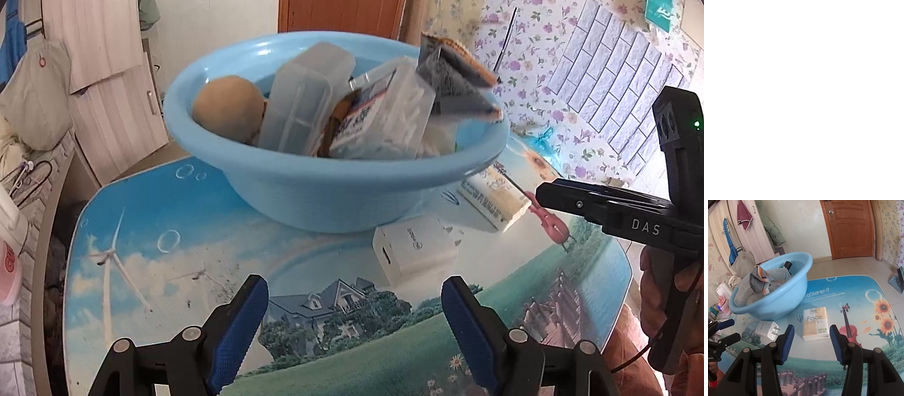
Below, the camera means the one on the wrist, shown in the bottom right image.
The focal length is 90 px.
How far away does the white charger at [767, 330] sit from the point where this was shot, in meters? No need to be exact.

The depth is 0.17 m.

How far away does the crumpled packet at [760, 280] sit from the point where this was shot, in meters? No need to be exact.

The depth is 0.13 m.

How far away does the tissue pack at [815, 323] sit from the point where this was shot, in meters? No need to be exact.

The depth is 0.16 m.

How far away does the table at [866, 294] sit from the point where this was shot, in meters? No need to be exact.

The depth is 0.20 m.

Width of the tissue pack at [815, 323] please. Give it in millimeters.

44 mm, roughly.

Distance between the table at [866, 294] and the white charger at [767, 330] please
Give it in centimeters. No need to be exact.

Estimated: 24 cm.

